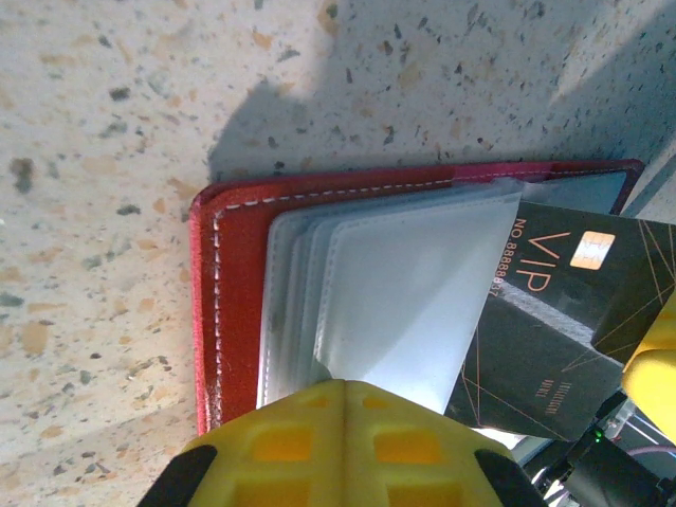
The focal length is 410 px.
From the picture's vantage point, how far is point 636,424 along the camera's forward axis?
2.045 feet

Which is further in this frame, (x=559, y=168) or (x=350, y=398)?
(x=559, y=168)

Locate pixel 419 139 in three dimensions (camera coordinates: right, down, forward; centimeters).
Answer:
(1.7, -2.4, 8.6)

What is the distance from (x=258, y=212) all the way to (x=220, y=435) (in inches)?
1.44

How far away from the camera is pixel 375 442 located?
6.8cm

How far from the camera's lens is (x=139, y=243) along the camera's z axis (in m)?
0.062

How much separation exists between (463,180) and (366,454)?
0.063 metres

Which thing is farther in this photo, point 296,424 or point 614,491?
point 614,491

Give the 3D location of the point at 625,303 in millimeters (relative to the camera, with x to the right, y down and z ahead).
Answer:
(81, 14, 114)

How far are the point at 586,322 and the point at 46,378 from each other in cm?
13.0

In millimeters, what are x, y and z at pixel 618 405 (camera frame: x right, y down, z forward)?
(301, 163, 437)

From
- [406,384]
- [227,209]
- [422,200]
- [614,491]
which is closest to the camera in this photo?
[227,209]

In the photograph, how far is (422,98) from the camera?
0.081m

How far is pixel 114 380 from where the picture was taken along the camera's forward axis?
0.232 ft

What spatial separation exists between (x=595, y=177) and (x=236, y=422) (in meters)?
0.127

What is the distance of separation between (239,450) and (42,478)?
39 millimetres

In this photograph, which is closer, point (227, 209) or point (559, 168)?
point (227, 209)

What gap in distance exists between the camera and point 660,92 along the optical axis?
144 millimetres

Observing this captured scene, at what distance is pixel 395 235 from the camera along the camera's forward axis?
80 mm

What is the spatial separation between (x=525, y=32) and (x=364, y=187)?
2.05 inches

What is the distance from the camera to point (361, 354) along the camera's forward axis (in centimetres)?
9.1

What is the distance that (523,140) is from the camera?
0.109 metres

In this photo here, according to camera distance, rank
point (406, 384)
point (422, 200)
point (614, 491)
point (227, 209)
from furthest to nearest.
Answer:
point (614, 491) > point (406, 384) > point (422, 200) > point (227, 209)
